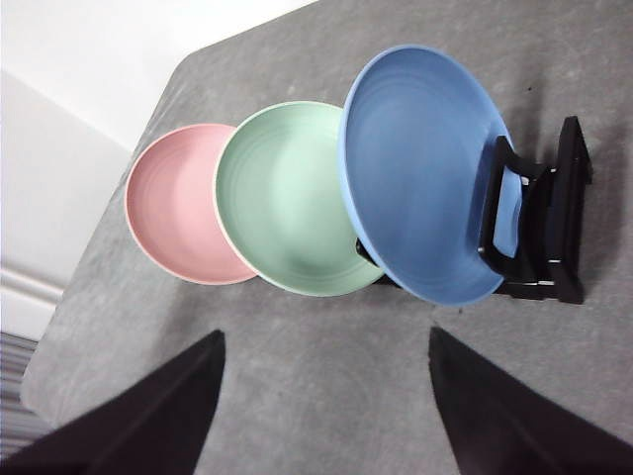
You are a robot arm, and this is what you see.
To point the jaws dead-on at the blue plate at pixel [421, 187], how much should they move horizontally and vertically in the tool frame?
8 cm right, 2 cm down

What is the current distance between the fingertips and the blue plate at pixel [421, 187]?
about 26 cm

